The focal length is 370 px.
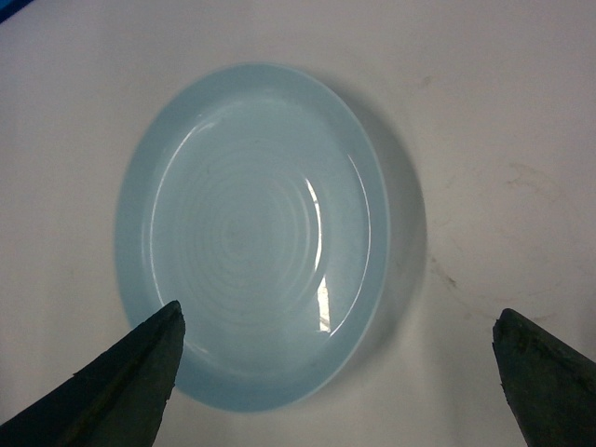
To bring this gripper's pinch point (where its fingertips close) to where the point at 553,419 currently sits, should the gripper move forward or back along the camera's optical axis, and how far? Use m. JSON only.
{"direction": "back", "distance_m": 0.023}

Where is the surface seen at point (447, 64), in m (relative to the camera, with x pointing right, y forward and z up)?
(0.064, 0.164, 0.074)

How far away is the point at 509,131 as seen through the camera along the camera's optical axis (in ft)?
0.50

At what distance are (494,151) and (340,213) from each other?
0.07m

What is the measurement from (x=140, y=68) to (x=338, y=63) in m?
0.16

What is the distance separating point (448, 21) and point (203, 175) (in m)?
0.15

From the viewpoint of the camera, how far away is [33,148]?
330 millimetres

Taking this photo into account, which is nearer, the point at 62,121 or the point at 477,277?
the point at 477,277

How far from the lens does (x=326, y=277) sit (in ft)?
0.60

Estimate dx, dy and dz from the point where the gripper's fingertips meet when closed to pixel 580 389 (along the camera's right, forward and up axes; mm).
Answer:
(45, -30, -8)

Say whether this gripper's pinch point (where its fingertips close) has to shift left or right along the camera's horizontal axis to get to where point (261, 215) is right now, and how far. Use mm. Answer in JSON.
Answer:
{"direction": "left", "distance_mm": 32}

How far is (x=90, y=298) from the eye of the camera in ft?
0.90

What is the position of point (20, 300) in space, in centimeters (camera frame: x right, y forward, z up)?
(-24.7, 32.2, -5.9)

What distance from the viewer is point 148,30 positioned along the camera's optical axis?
0.26m

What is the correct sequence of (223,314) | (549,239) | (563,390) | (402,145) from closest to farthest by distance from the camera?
(563,390) → (549,239) → (402,145) → (223,314)

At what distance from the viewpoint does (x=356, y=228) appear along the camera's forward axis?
178 millimetres

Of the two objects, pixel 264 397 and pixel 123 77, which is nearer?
pixel 264 397

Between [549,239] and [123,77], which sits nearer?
[549,239]

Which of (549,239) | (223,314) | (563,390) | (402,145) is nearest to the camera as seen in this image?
(563,390)

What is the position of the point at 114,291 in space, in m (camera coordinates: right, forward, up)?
(-0.133, 0.261, -0.042)

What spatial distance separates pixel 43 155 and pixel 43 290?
0.12 m

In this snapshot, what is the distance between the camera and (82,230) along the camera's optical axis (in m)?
0.28

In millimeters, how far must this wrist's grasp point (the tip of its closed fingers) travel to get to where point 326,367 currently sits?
79

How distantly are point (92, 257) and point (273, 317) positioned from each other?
6.45 inches

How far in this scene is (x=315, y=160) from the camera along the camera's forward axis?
0.623 feet

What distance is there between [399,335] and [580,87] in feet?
0.40

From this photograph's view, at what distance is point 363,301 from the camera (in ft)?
0.57
